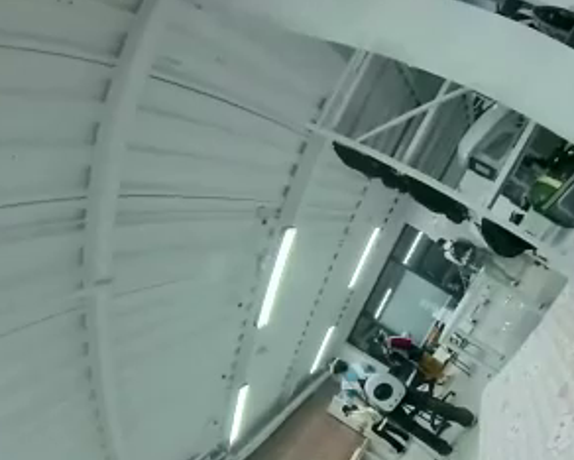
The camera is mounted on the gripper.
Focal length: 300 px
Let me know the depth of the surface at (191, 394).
348.5 centimetres
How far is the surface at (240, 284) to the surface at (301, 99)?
206.5 centimetres
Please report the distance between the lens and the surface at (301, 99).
304.0 centimetres
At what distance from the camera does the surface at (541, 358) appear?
50.7 centimetres
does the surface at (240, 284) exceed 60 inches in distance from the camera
yes
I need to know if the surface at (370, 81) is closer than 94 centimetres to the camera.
no
